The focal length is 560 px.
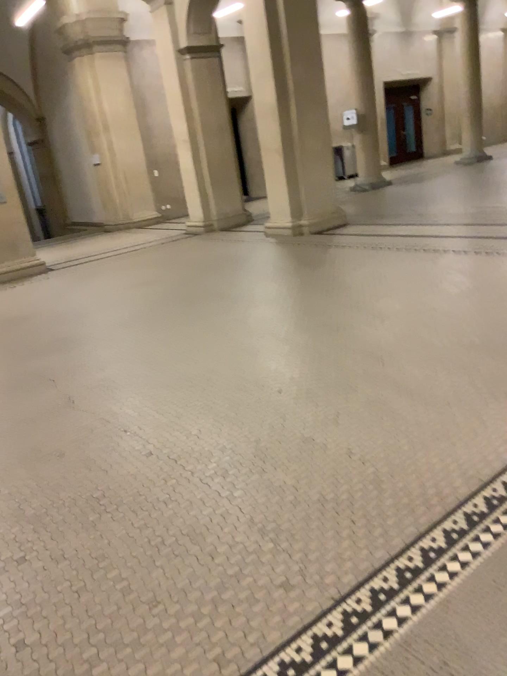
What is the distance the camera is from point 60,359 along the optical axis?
4488mm

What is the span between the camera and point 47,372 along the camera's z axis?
425 centimetres

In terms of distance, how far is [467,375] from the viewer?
3088 millimetres

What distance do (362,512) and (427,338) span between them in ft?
6.12

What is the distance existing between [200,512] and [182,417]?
92 centimetres

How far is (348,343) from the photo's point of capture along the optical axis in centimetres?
383

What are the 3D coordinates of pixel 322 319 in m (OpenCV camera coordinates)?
(0.55, -0.09, 4.39)

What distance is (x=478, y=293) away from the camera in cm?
443

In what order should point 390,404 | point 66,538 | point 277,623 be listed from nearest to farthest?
1. point 277,623
2. point 66,538
3. point 390,404

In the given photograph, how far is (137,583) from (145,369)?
2.13 metres

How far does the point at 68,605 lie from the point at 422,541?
123cm

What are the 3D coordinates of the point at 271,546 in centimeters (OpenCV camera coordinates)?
(7, 78, 202)

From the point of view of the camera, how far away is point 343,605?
5.65ft

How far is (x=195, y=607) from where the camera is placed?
5.94 ft

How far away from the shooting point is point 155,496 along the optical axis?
2441mm

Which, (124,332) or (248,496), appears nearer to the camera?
(248,496)

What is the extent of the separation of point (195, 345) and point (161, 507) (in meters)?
2.01

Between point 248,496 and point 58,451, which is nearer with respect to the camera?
point 248,496

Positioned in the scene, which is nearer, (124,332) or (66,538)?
(66,538)

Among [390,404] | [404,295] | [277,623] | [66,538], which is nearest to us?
[277,623]

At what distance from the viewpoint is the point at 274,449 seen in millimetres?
2672

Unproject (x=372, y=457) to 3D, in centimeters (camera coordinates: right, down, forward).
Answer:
(53, 56, 247)

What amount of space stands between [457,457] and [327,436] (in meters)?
0.61
